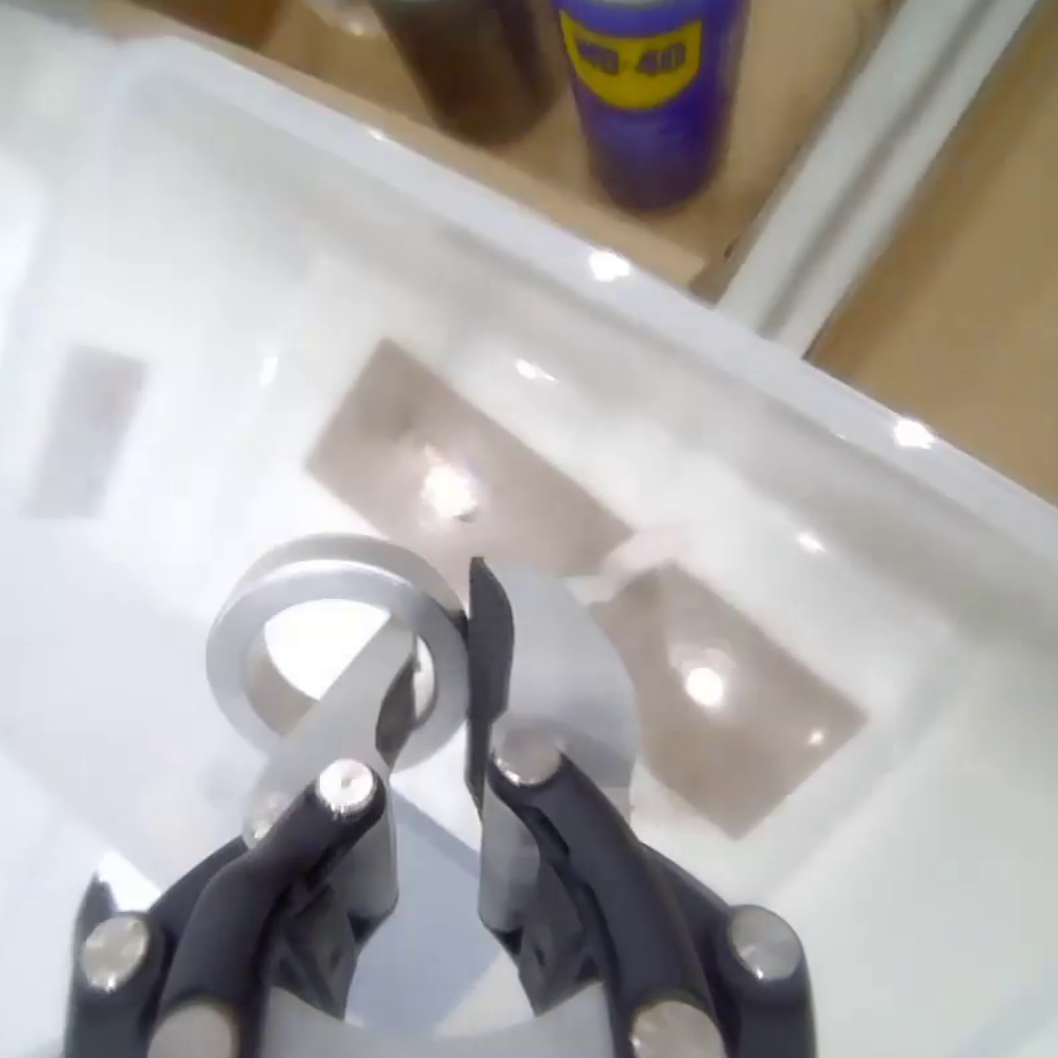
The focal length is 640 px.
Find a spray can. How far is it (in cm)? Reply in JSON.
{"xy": [655, 20], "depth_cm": 12.1}
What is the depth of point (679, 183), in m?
0.19
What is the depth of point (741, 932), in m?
0.07
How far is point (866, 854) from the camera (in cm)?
21.2
